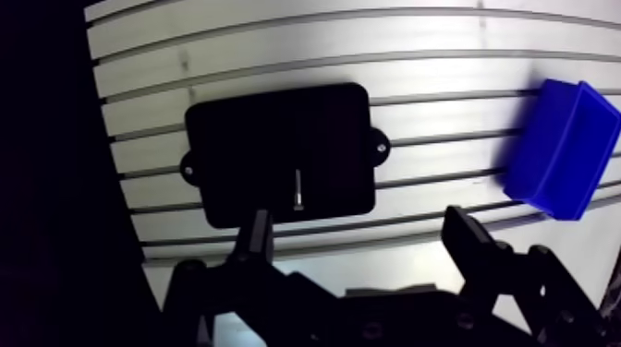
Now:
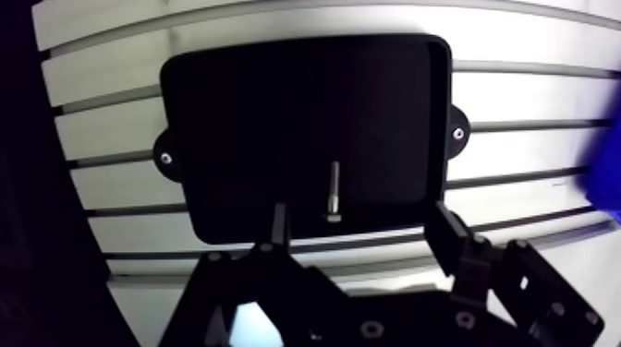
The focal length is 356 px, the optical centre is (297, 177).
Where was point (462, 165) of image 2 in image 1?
[387, 170]
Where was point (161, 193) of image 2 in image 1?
[184, 195]
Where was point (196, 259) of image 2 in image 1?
[208, 243]
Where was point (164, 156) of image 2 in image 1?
[187, 169]
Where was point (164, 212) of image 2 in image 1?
[186, 209]
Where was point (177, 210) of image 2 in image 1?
[196, 207]
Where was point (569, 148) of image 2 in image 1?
[483, 153]
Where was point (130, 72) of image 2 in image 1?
[164, 114]
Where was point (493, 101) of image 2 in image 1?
[410, 123]
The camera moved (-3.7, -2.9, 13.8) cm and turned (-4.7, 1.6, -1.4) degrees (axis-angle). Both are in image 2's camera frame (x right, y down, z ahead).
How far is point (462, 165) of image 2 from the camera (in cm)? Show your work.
Same point in image 1: (387, 170)
Lens distortion: too large to triangulate
Depth by eye: about 27.1 cm
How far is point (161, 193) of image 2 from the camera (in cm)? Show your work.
Same point in image 1: (184, 195)
Lens distortion: too large to triangulate
Depth by eye: about 28.0 cm
